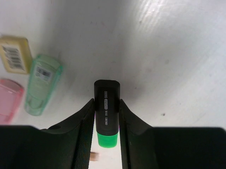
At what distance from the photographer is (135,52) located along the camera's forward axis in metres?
0.12

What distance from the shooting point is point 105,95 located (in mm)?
128

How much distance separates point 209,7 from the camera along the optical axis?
3.98 inches

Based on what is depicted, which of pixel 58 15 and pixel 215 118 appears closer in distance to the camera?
pixel 58 15

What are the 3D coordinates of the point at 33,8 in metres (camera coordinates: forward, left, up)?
(0.110, 0.064, 0.063)

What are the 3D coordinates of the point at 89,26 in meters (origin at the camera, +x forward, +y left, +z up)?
(0.115, 0.020, 0.051)

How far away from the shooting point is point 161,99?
0.15 m

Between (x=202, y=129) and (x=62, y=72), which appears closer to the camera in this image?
(x=202, y=129)

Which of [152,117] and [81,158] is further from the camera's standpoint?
[152,117]

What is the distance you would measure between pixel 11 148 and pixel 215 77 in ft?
0.53

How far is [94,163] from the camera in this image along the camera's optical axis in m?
0.25

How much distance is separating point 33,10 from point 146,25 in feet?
0.30

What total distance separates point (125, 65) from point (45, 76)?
77 millimetres

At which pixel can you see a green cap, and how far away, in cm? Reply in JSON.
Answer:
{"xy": [107, 140], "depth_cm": 15.8}

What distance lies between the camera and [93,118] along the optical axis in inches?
4.60

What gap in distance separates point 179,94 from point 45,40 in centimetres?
14.5

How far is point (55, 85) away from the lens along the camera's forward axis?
144mm

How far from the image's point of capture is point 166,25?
11.0 centimetres
